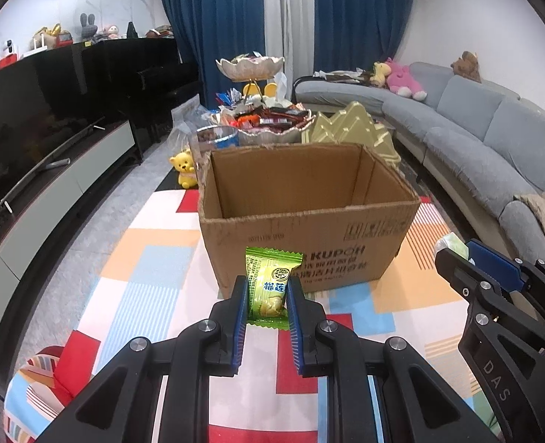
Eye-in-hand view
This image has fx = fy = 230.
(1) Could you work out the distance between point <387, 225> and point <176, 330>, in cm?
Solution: 28.6 centimetres
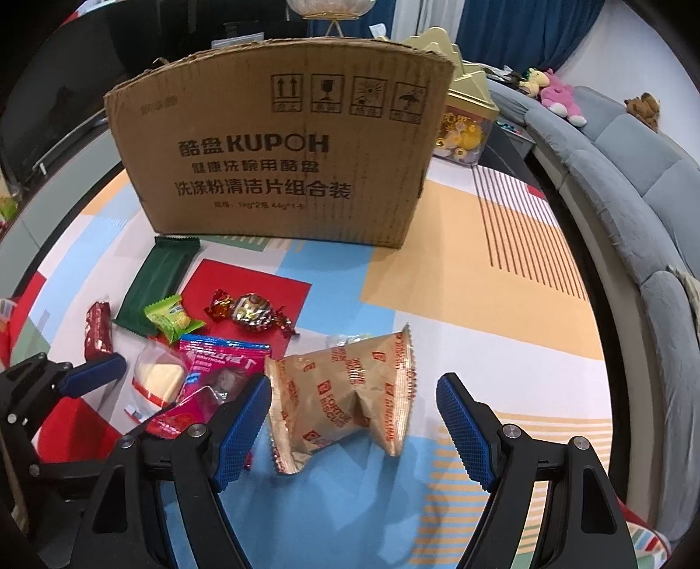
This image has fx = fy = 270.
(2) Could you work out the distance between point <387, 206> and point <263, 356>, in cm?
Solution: 12.6 centimetres
